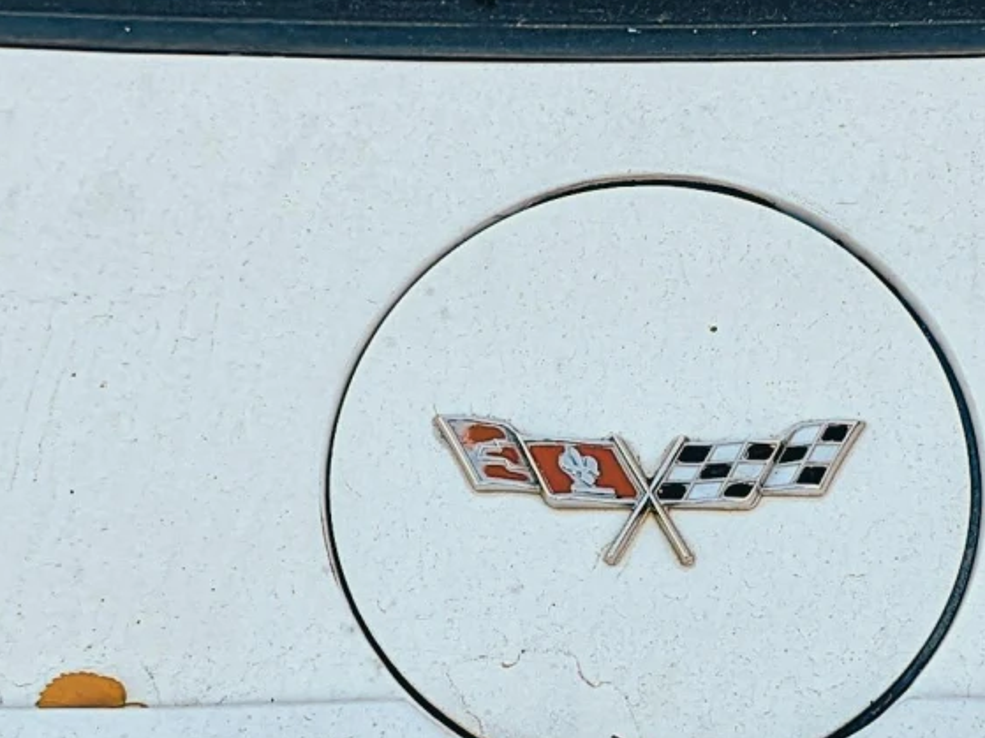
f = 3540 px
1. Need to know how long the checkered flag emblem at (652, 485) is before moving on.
Tip to tip, the checkered flag emblem at (652, 485) measures about 0.116 metres.
